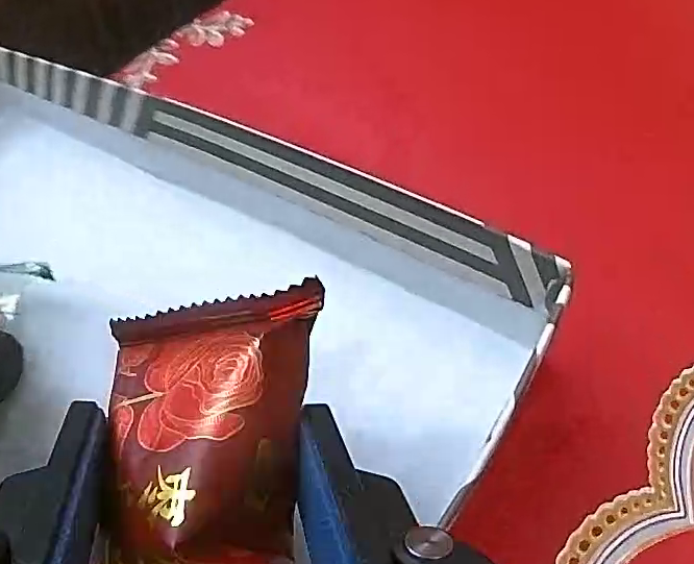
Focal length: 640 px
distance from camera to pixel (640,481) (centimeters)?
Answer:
14.4 centimetres
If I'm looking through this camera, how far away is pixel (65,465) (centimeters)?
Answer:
9.0 centimetres
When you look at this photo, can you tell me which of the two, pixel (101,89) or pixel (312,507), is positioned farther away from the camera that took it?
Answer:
Pixel (101,89)
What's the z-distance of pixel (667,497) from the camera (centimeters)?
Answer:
14.1 centimetres
